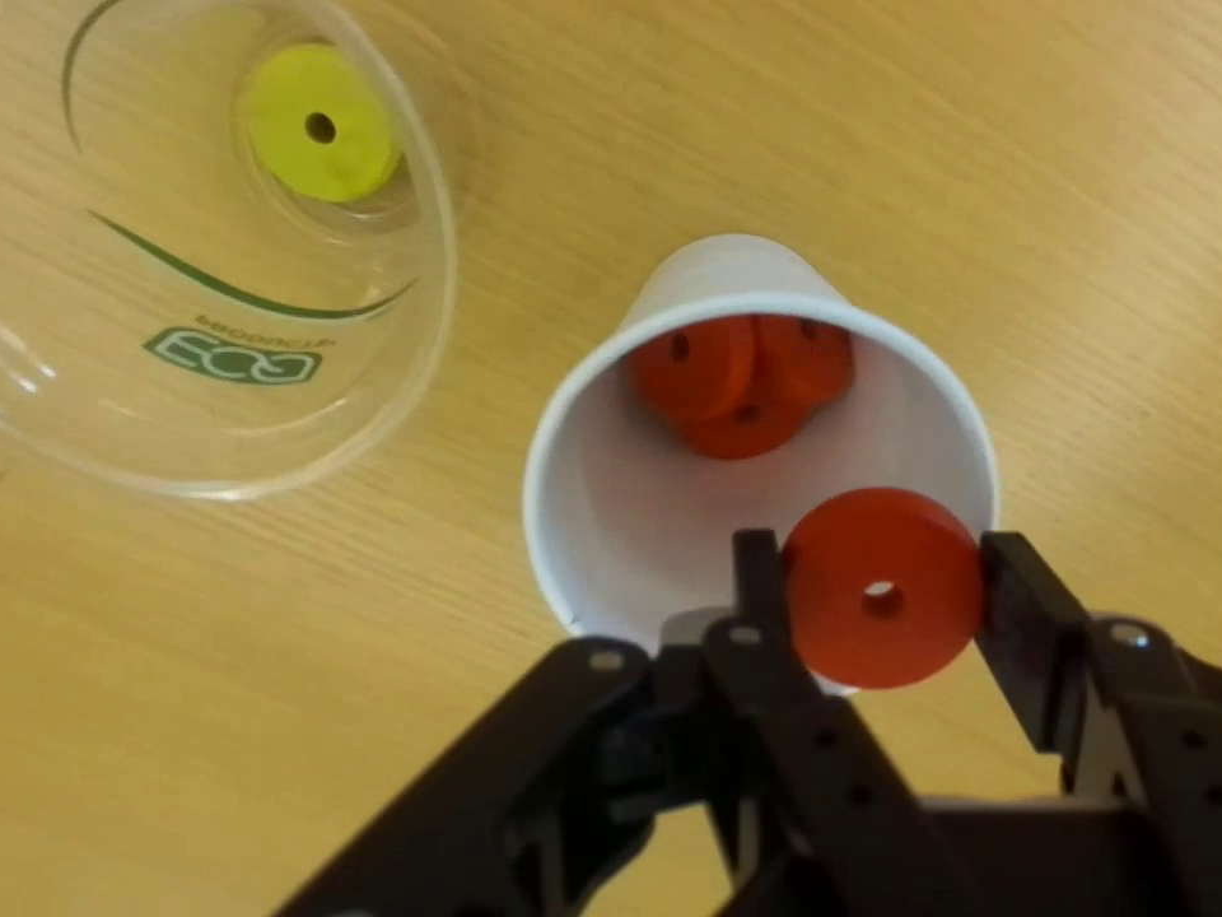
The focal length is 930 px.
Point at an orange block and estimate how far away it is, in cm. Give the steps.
Pixel: (882, 541)
Edge pixels: (876, 489), (893, 688)
Size in the image = √((893 - 876)² + (688 - 489)²) = 200 px
Real size ≈ 3.6 cm
Distance from the camera = focal length × real size / size in the image = 930 × 3.6 / 200 = 16.7 cm
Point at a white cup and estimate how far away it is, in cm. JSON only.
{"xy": [614, 535], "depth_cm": 21.3}
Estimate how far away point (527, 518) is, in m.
0.171
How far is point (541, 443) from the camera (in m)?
0.163
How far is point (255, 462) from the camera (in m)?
0.172
